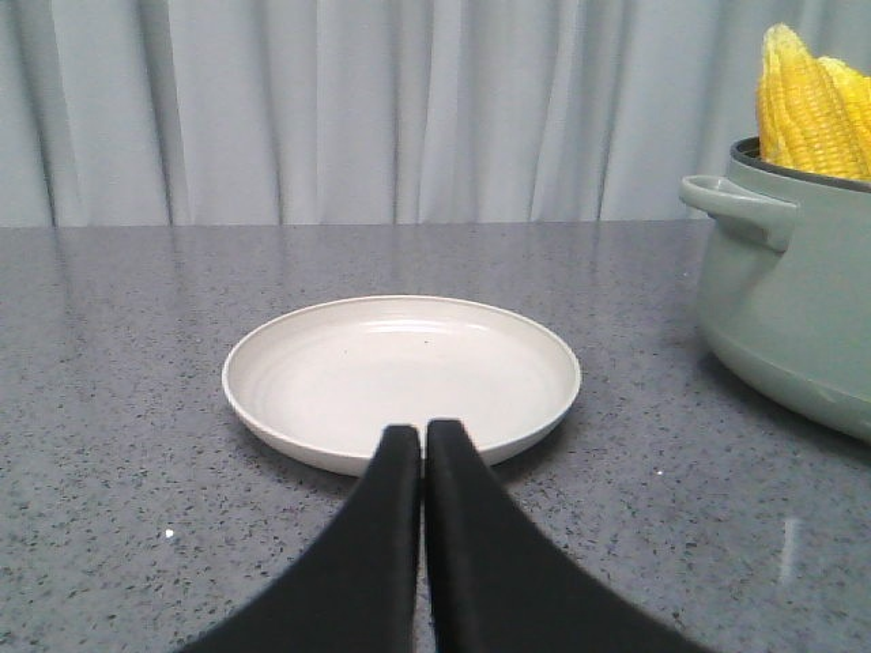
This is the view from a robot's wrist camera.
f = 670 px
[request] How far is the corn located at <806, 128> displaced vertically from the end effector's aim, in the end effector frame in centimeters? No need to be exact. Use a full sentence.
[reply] The up/down offset of the corn located at <806, 128> from the tool axis, in the gripper frame, is 2 cm up.
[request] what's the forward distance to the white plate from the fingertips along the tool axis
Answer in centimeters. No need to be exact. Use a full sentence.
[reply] The forward offset of the white plate from the gripper's fingertips along the tool axis is 26 cm.
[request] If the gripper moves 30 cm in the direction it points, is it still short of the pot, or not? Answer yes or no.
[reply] no
